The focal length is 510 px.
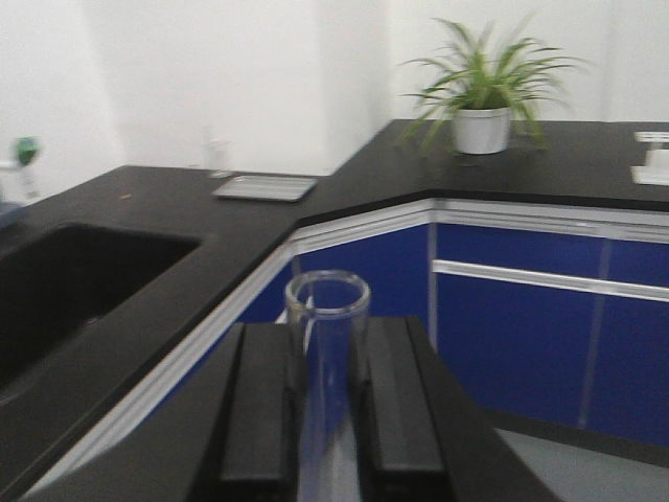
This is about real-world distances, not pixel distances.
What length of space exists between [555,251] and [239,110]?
2.859 ft

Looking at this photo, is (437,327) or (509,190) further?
(437,327)

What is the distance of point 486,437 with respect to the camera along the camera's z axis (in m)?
0.08

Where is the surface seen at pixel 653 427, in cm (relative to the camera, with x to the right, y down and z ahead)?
(83.5, 49.9, 131.0)

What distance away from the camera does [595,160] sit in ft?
4.34

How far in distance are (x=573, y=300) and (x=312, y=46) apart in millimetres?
876

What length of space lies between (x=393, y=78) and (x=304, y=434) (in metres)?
1.90

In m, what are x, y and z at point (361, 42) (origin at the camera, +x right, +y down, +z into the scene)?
(0.113, -0.556, 1.536)

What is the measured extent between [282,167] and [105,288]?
0.54 m

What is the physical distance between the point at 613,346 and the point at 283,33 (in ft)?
3.61

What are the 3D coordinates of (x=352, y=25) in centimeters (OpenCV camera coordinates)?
(8.4, -57.8, 146.6)

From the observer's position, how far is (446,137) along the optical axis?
1.63 m

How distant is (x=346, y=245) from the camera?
122.4 cm

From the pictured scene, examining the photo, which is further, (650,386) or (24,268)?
(650,386)

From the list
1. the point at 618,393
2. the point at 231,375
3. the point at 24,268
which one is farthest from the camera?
the point at 618,393

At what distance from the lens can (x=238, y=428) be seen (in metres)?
0.08

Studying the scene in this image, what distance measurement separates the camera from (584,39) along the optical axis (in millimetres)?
1616

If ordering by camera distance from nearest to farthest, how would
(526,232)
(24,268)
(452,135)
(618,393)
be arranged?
1. (24,268)
2. (526,232)
3. (618,393)
4. (452,135)

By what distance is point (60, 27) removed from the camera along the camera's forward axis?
138.4cm

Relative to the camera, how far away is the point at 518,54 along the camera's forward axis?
5.577ft

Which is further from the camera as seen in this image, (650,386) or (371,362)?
(650,386)

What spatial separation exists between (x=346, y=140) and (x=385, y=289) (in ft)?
1.47

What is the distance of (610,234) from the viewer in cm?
115.4
